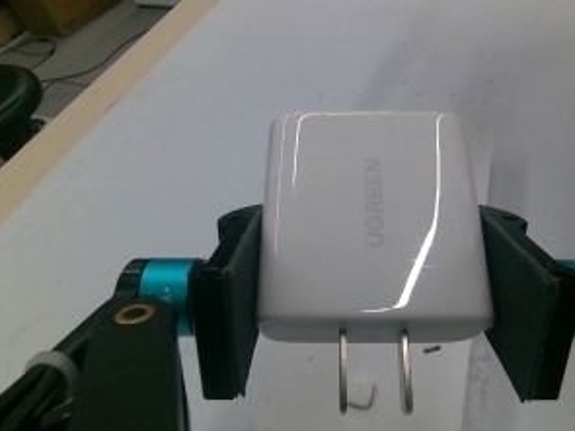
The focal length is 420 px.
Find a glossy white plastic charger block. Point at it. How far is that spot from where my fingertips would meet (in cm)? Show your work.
Where the fingertips would meet: at (367, 258), depth ≈ 11.2 cm
Glossy white plastic charger block: at (373, 268), depth ≈ 9.0 cm
Forward = object depth − fingertip depth = 9.0 − 11.2 = -2.2 cm
Right of the fingertips ≈ -0.1 cm
Down from the fingertips ≈ 0.1 cm
Distance = √(forward² + right² + down²) = √((-2.2)² + (-0.1)² + 0.1²) = 2.2 cm
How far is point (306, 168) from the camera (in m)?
0.101
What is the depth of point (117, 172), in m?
0.338
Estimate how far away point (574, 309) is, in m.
0.072
